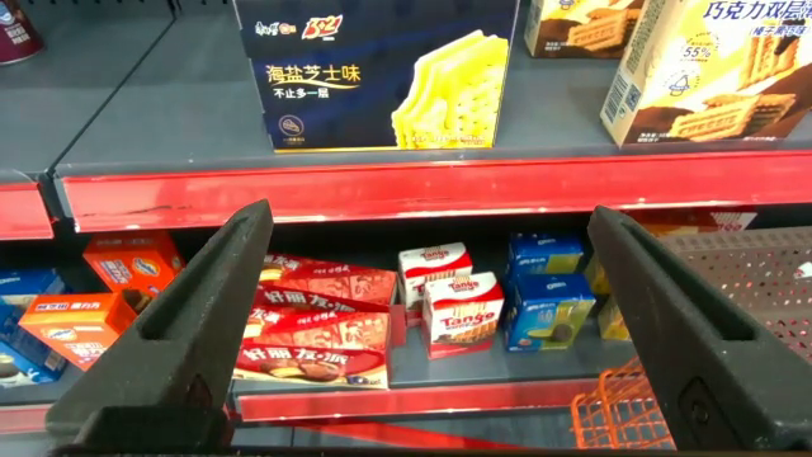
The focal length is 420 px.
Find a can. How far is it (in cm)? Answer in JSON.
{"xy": [20, 39], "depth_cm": 41.0}
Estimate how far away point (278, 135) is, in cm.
29.9
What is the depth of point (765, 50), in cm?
26.5
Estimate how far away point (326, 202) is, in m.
0.320
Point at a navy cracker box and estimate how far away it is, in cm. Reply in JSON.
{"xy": [378, 70], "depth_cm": 26.8}
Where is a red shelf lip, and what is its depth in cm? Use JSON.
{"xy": [511, 185], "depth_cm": 33.5}
